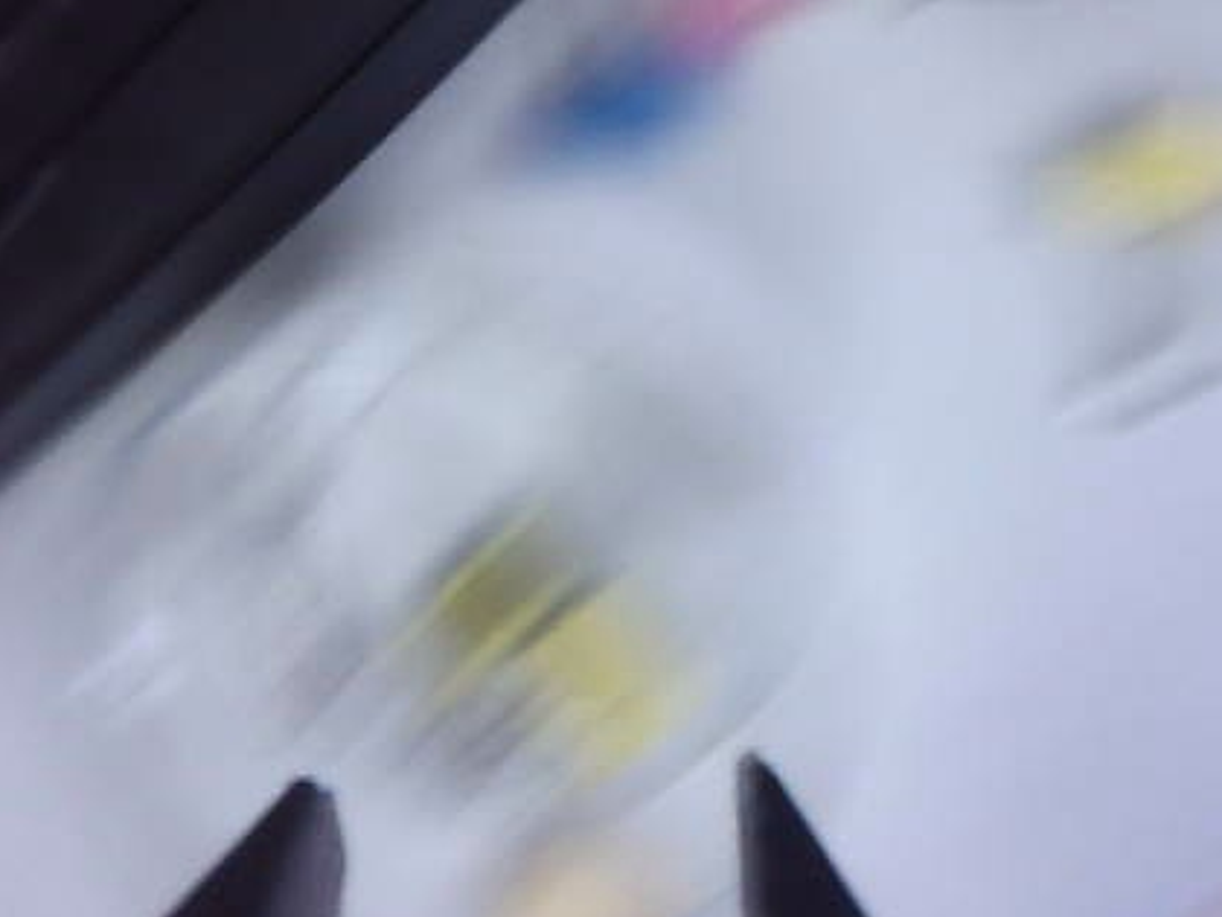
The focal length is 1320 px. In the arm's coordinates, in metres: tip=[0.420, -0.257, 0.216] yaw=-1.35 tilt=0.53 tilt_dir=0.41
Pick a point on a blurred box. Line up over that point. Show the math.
Blurred box: at (510, 598)
Going straight down, the gripper lands at: (696, 513)
Error right in the picture ≈ -0.032 m
Error up in the picture ≈ -0.016 m
Picture right, in the arm's axes = (cos(yaw), sin(yaw)) = (cos(-1.35), sin(-1.35)) = (0.219, -0.976)
Picture up, in the arm's axes = (-sin(yaw), cos(yaw)) = (0.976, 0.219)
Move = error right × picture right + error up × picture up = -0.032 × (0.219, -0.976) + (-0.016) × (0.976, 0.219) = (-0.023, 0.028) m
Goal = tip + move = (0.420, -0.257) + (-0.023, 0.028) = (0.397, -0.229) m
Length of the move = √((-0.023)² + 0.028²) = 0.036 m
Lined up to begin with (within 0.02 m)? 0.036 ≥ 0.02, so no
